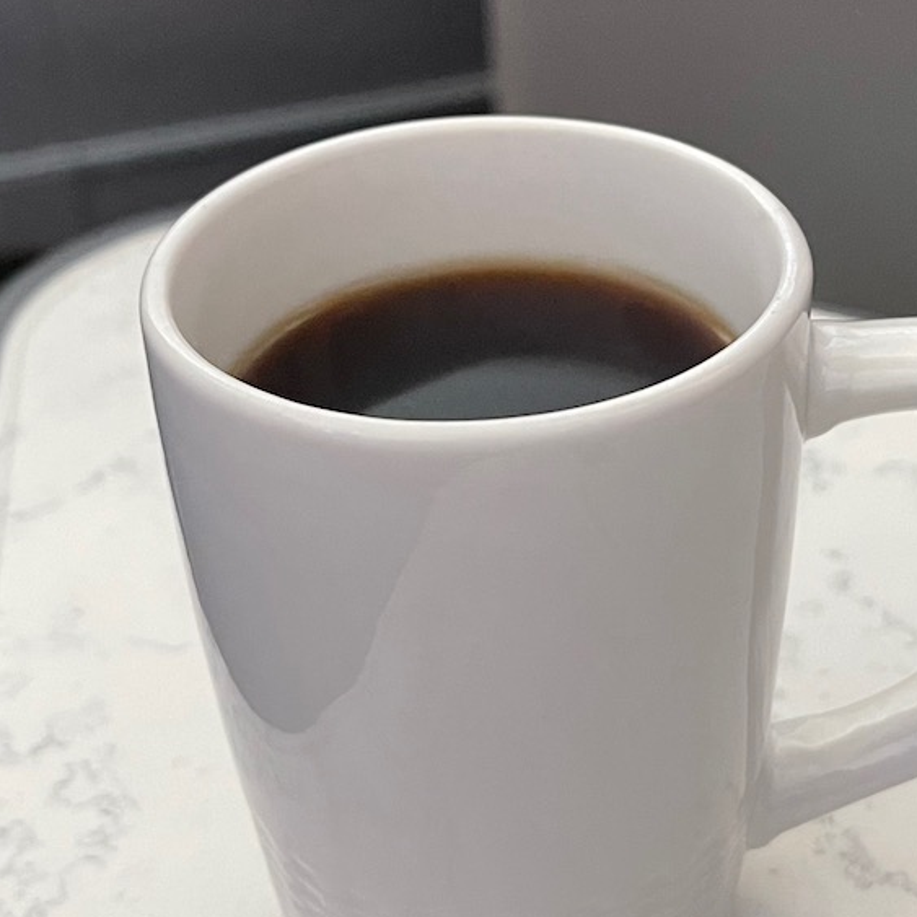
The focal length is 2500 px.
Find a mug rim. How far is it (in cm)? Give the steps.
Pixel: (474, 429)
Edges: (142, 297), (811, 292)
Span in the image = sqrt((811 - 142)**2 + (297 - 292)**2) = 669 px
Real span ~ 7.6 cm
Depth = focal length * real span / span in the image = 2500 * 7.6 / 669 = 28.4 cm
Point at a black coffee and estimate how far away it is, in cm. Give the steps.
Pixel: (482, 344)
Edges: (238, 368), (722, 329)
Span in the image = sqrt((722 - 238)**2 + (368 - 329)**2) = 486 px
Real span ~ 6.5 cm
Depth = focal length * real span / span in the image = 2500 * 6.5 / 486 = 33.4 cm
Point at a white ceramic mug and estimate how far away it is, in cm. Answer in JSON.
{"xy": [548, 580], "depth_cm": 28.2}
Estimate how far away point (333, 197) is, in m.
0.335
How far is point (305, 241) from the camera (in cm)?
33.4
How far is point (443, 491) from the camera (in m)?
0.274
